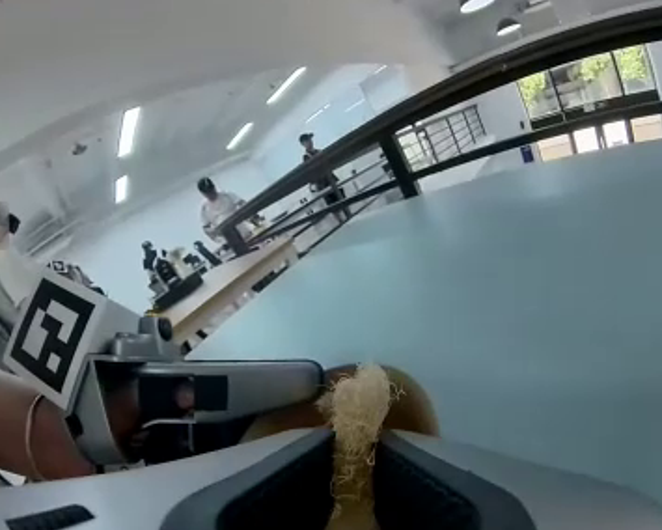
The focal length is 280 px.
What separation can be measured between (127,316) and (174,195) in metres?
6.569

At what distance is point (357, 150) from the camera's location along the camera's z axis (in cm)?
103.4

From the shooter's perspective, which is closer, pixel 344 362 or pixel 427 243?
pixel 344 362

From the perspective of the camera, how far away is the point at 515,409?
14.1cm

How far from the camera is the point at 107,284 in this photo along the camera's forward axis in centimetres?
487.3

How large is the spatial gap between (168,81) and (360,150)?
2.002m

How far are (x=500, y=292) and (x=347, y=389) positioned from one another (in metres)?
0.215

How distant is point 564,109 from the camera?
182.46 inches

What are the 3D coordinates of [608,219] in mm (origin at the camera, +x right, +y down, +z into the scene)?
(318, -60, 239)

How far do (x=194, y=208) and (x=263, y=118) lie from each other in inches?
96.64

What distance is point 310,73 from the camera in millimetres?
4924

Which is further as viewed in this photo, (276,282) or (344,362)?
(276,282)

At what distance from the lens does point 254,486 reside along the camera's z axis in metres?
0.062

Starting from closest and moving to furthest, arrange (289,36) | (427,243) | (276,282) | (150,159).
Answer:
(427,243), (276,282), (289,36), (150,159)

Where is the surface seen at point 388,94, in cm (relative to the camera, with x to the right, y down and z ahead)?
(106.5, -332.4, 498.5)

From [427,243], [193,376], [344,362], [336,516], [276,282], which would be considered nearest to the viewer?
[336,516]

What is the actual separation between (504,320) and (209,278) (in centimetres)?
162.4

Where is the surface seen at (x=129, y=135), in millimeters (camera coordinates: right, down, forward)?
(-2708, -1763, 3246)

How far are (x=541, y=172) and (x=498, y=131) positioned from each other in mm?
7408

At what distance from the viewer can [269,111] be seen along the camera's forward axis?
572.2 cm

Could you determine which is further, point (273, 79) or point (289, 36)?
point (273, 79)

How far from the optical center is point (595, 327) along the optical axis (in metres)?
0.152

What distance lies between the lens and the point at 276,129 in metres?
6.104
